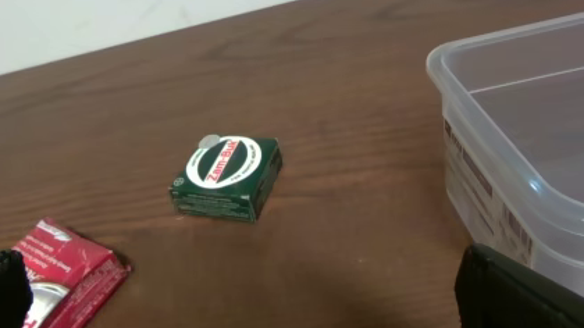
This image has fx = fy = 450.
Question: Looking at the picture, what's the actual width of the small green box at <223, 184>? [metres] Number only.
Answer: 0.066

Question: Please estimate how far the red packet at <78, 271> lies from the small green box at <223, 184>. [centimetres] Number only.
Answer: 10.6

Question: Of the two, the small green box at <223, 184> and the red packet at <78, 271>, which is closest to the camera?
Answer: red packet

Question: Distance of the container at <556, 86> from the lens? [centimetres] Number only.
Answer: 27.9

